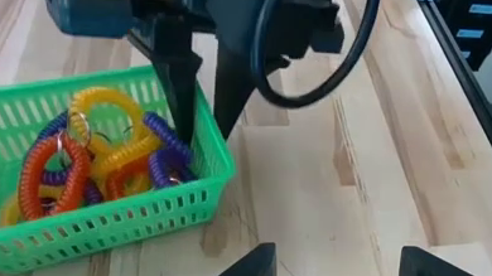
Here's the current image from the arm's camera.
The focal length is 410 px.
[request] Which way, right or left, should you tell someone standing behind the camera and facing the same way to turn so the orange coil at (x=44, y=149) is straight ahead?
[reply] left
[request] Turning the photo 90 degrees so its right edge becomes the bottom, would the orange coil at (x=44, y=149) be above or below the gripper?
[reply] above
